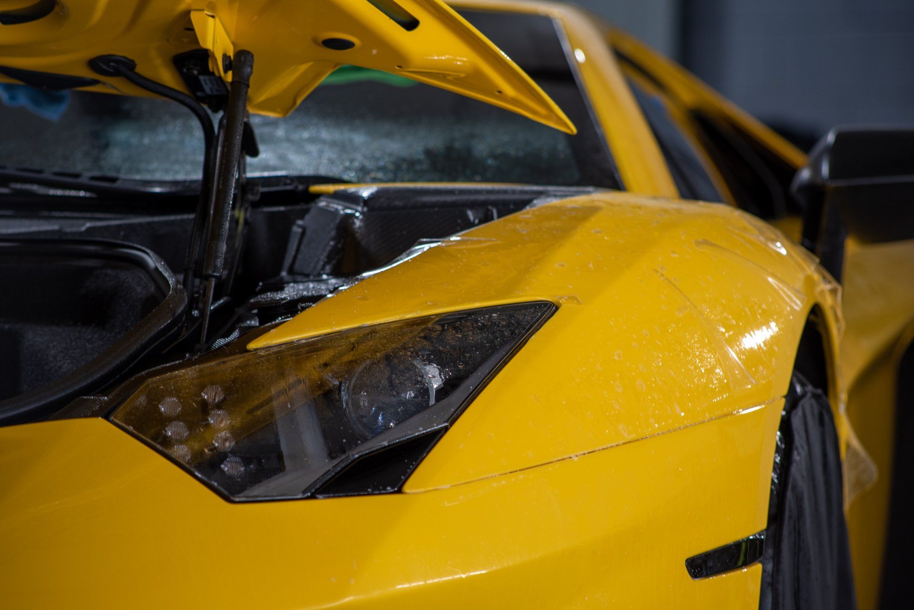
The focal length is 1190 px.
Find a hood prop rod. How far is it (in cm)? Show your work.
Location: (227, 181)
Edges: (202, 348), (246, 52)
Apparent size = √((246 − 202)² + (348 − 52)²) = 299 px
Actual size ≈ 41.8 cm
Depth = focal length × actual size ÷ apparent size = 1190 × 41.8 ÷ 299 = 166.4 cm
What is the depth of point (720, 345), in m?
1.614
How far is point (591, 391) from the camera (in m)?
1.464
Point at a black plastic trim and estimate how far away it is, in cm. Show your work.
Location: (727, 557)
Edges: (688, 572), (764, 543)
Apparent size = √((764 − 688)² + (572 − 543)²) = 81 px
Actual size ≈ 10.5 cm
Depth = focal length × actual size ÷ apparent size = 1190 × 10.5 ÷ 81 = 154.3 cm
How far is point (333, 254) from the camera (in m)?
1.975
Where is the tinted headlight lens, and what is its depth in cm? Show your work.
Location: (327, 401)
Edges: (152, 445), (554, 309)
Apparent size = √((554 − 152)² + (445 − 309)²) = 424 px
Actual size ≈ 52.1 cm
Depth = focal length × actual size ÷ apparent size = 1190 × 52.1 ÷ 424 = 146.2 cm
